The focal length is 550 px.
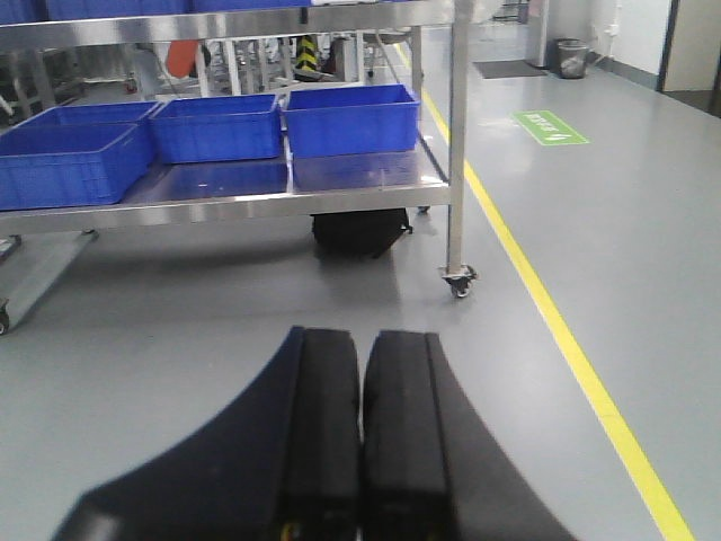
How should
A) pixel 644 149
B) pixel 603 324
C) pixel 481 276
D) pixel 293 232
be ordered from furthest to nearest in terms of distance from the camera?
1. pixel 644 149
2. pixel 293 232
3. pixel 481 276
4. pixel 603 324

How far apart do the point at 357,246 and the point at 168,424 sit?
0.925 m

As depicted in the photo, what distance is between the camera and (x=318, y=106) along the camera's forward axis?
2.093m

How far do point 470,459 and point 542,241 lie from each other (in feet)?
6.929

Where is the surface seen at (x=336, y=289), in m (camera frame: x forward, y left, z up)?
(1.829, 0.045, -0.144)

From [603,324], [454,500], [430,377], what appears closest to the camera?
[454,500]

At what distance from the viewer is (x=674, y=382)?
4.582ft

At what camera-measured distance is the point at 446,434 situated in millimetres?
86

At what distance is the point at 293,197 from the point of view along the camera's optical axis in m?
1.553

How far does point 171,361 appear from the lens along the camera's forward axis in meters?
1.535

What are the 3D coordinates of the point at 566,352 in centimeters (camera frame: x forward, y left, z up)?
(150.8, -58.0, -28.8)

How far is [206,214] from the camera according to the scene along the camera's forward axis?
5.105 feet

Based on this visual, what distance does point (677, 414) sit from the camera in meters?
1.302

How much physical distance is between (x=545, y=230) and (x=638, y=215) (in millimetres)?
400

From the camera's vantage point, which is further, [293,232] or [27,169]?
[293,232]

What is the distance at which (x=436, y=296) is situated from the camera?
1.763 meters

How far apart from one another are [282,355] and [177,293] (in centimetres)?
183.4

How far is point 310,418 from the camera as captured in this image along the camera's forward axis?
0.291 ft

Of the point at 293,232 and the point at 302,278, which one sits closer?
the point at 302,278

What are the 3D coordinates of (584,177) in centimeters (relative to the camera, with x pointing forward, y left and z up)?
(262.2, -109.2, 31.6)

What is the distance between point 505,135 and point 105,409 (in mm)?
2623

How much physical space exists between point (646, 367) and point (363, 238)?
0.953 metres

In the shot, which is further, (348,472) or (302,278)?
(302,278)
